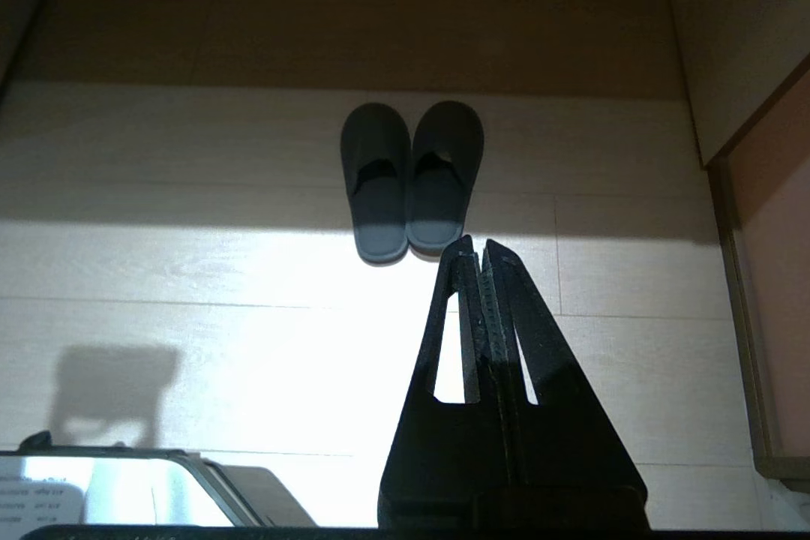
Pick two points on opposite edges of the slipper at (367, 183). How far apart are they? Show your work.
True size: about 9.1 cm
Edge pixels: (346, 183), (406, 183)
Size in pixels = 406 - 346 = 60 px
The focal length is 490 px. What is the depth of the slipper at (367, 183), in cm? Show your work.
Distance = focal length * true size / size in pixels = 490 * 9.1 / 60 = 74.3 cm
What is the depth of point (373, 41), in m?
0.868
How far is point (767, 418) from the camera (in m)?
0.627
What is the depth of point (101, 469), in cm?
38.9
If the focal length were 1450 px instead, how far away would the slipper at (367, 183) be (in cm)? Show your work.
Distance = focal length * true size / size in pixels = 1450 * 9.1 / 60 = 219.9 cm
